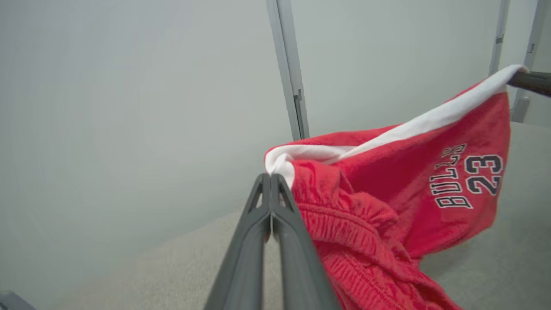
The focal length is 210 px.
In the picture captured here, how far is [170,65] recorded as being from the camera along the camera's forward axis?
52.3 centimetres

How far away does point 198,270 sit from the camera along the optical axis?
34.9 centimetres

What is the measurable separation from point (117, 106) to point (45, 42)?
0.592ft

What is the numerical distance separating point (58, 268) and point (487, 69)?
5.939 ft

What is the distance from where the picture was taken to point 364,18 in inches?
27.29

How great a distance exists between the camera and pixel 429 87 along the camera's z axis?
0.89m

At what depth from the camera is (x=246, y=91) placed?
616 millimetres

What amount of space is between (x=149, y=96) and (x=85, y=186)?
28.6cm

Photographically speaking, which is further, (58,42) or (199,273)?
(58,42)

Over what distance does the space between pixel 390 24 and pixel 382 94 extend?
9.37 inches

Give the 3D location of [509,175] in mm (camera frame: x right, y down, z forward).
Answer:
(420, 22, 364)

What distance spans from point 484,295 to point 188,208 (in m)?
0.66

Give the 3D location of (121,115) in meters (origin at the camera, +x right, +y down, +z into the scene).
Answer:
(-0.386, -0.119, 0.514)

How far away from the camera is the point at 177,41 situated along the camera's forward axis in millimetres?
512

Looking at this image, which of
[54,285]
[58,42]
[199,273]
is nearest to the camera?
[199,273]

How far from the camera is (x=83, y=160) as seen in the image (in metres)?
0.51

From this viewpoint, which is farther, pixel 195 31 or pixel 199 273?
pixel 195 31

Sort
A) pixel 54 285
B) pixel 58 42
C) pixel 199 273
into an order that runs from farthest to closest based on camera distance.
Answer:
1. pixel 54 285
2. pixel 58 42
3. pixel 199 273

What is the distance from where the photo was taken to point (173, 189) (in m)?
0.61

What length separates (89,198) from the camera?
536mm

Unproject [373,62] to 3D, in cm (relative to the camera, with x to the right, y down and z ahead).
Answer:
(34.4, -36.3, 75.4)

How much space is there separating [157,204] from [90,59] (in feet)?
1.29

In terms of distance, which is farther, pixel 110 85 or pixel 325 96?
pixel 325 96
